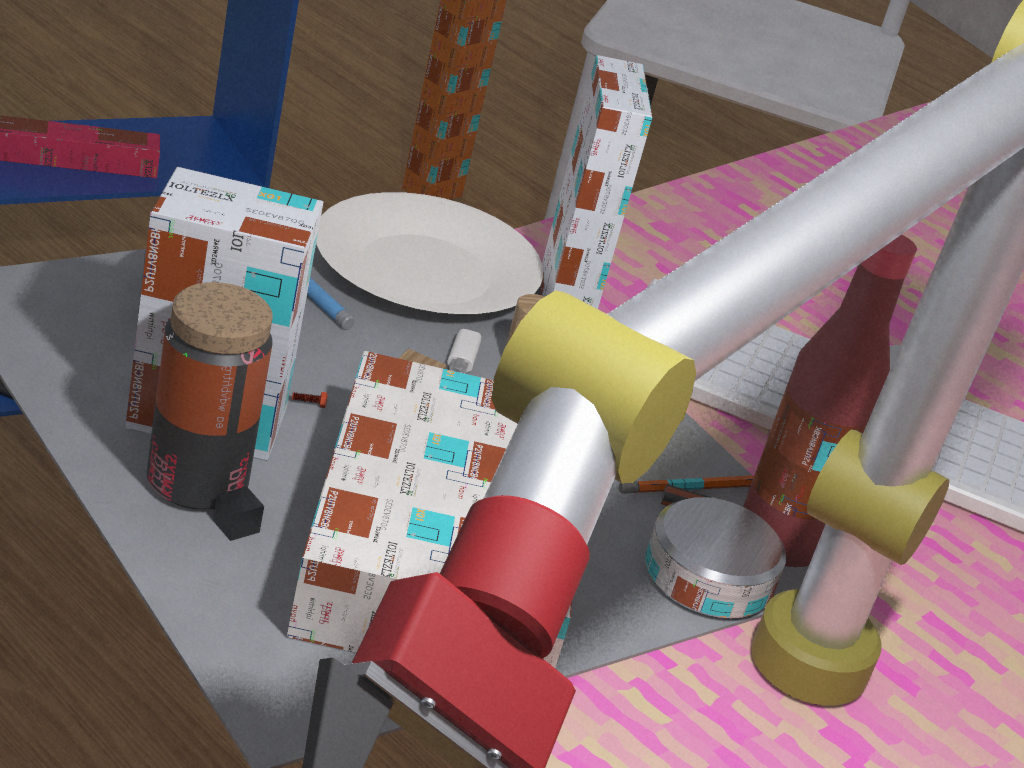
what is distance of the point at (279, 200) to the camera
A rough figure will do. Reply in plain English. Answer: It's 1.1 metres away.
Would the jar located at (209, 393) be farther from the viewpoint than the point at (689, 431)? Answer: No
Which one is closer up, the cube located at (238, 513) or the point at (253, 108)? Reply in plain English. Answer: The nearer one is the cube located at (238, 513).
